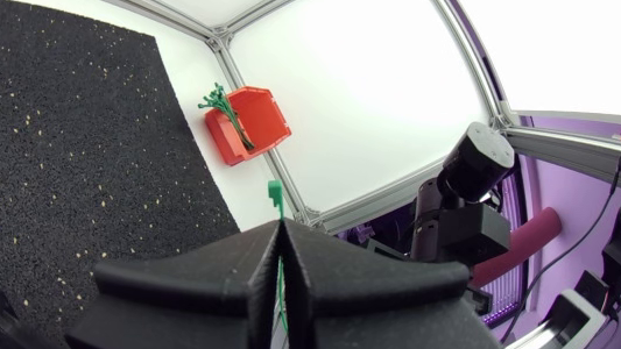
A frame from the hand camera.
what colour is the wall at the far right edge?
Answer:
light purple
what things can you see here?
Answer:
gripper fingers, a bin, zip ties, a dark speckled mat, white panels, metal framing, part of a robot arm
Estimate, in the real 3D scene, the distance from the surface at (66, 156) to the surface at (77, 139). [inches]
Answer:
~1.2 inches
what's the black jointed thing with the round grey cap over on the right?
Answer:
it looks like part of another robot arm.
